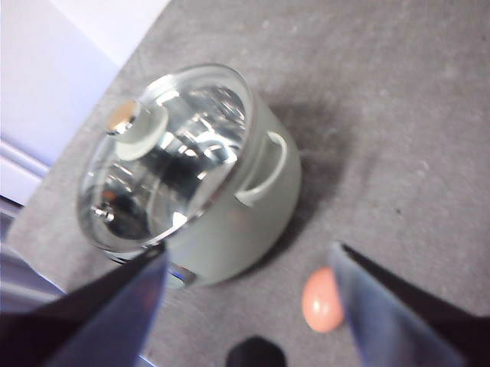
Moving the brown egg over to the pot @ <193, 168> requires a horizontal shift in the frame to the left.
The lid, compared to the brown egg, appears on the left side in the image.
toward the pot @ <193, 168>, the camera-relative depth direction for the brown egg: farther
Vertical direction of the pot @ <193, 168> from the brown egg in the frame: up
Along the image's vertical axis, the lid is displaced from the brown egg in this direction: up.
